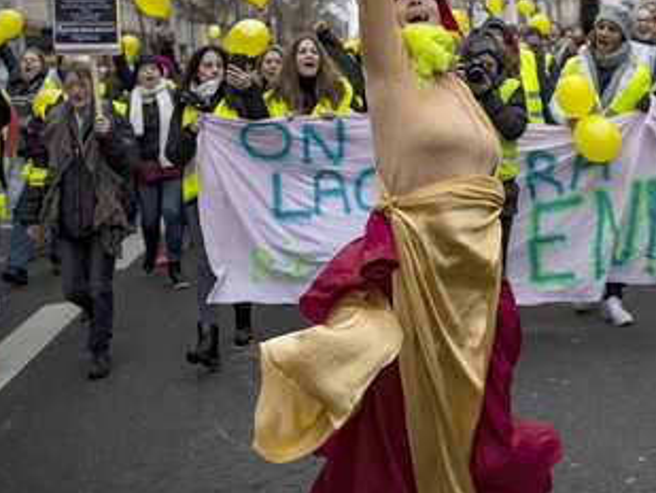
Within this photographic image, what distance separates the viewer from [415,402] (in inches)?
110

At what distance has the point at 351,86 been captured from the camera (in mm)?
6733

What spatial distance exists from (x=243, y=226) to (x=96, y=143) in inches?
39.5

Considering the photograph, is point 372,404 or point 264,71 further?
point 264,71

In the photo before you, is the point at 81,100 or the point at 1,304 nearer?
the point at 81,100

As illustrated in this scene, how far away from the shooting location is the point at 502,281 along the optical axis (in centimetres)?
307

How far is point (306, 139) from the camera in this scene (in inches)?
254

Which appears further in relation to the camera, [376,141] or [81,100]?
[81,100]

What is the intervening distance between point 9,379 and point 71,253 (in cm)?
77

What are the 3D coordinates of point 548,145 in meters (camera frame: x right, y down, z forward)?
(1.38, -0.63, 6.21)

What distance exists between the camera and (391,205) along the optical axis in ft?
9.35

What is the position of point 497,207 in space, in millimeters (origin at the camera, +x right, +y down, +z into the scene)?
(501, -116, 2955)

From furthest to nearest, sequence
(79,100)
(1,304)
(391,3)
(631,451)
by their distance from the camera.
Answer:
(1,304), (79,100), (631,451), (391,3)

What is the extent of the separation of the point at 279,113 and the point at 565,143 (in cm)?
185

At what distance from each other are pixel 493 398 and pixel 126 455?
6.83 ft

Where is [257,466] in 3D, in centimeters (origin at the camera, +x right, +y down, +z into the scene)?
(-28, 89, 418)

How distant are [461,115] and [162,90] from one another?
6116 mm

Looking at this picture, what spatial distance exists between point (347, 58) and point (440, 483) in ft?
14.9

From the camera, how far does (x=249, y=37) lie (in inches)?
268

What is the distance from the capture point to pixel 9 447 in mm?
4679

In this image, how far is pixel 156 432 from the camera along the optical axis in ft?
15.5

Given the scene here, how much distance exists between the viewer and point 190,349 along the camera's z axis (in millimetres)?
6140

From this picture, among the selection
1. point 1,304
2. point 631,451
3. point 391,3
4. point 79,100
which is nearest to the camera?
point 391,3
